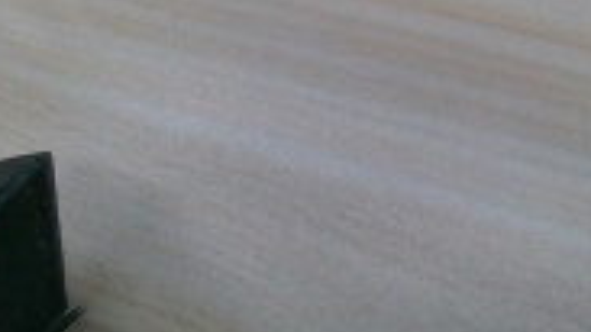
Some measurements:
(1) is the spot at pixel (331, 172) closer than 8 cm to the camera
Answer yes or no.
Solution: no
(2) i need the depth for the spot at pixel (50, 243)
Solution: 9.2 cm
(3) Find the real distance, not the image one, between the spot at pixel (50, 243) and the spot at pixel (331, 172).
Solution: 6.0 cm
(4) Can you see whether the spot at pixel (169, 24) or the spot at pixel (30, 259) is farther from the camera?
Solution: the spot at pixel (169, 24)
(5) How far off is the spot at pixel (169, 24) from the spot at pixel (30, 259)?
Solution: 8.1 cm
